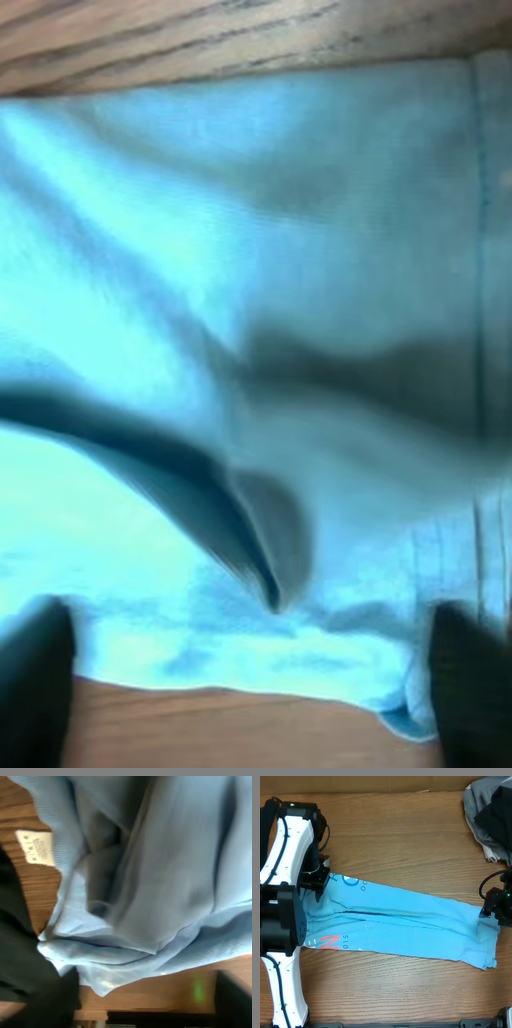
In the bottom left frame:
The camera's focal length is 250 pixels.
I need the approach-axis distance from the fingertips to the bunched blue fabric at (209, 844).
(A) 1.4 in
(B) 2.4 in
A
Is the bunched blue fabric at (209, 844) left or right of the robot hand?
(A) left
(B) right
B
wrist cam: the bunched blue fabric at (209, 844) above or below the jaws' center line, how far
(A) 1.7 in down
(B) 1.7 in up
B
